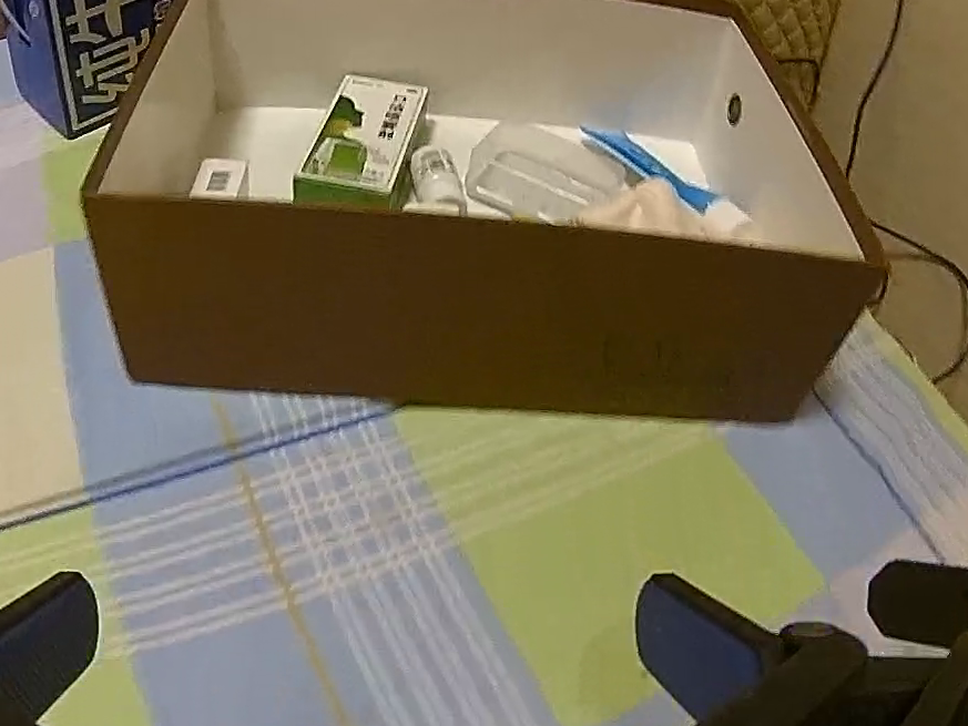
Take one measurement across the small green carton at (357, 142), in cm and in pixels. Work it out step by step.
Real span ≈ 5.4 cm
Edges: (318, 135), (408, 152)
Apparent span = √((408 − 318)² + (152 − 135)²) = 92 px
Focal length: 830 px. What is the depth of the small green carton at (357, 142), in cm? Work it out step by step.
Distance = focal length × real span / apparent span = 830 × 5.4 / 92 = 48.7 cm
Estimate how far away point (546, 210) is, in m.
0.478
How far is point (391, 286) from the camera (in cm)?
33.1
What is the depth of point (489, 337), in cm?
35.2
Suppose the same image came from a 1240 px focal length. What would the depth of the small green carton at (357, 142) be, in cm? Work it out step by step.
Distance = focal length × real span / apparent span = 1240 × 5.4 / 92 = 72.8 cm
